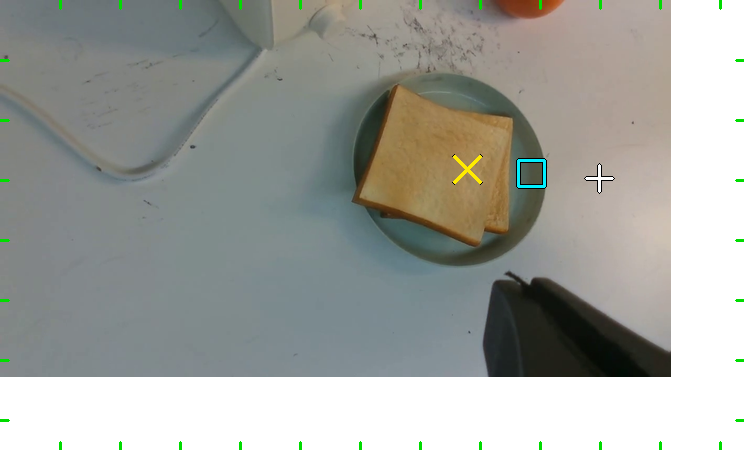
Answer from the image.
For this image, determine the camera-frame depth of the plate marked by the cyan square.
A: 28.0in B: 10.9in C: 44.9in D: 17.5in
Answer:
D
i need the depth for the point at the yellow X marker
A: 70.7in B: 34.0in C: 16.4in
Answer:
C
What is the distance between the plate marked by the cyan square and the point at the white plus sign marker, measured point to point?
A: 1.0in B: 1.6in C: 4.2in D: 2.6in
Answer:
C
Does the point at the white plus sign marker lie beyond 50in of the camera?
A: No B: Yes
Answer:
A
